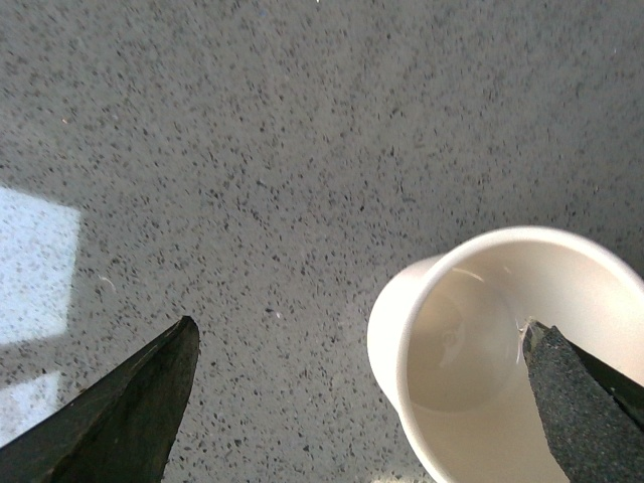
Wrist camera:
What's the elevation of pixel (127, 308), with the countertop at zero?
0 cm
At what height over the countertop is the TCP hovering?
11 cm
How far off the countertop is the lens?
21 cm
